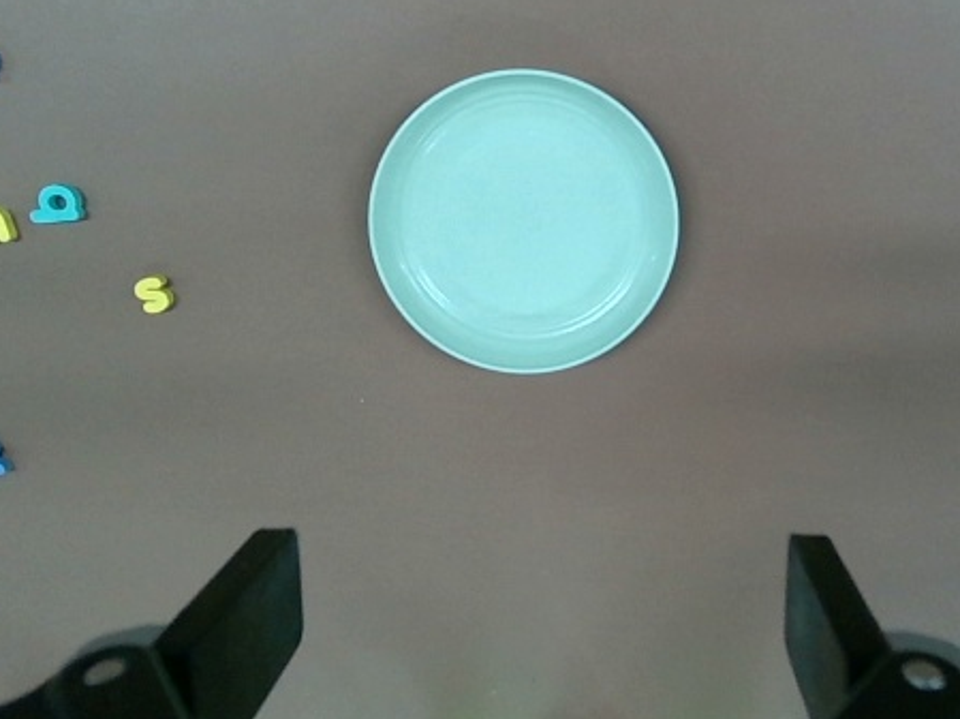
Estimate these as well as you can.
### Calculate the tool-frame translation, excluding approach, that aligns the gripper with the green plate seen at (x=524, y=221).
Go 3.9 cm left and 3.5 cm up.

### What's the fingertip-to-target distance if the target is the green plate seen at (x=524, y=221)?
39.6 cm from the fingertips.

